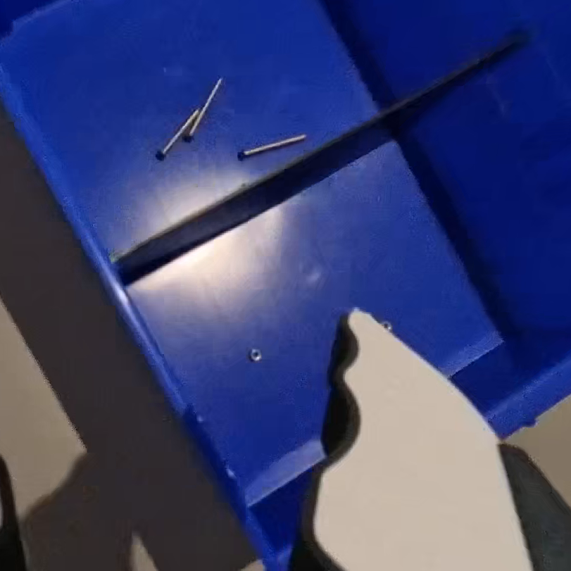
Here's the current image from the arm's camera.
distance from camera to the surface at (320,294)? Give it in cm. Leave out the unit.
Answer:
30.5
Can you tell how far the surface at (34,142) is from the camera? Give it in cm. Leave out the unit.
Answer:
16.6
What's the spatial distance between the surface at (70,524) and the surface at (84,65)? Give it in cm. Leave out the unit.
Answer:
22.2
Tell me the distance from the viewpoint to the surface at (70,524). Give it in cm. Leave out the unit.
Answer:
24.0
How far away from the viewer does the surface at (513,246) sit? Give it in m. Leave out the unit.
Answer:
0.324
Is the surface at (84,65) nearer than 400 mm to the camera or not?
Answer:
Yes.
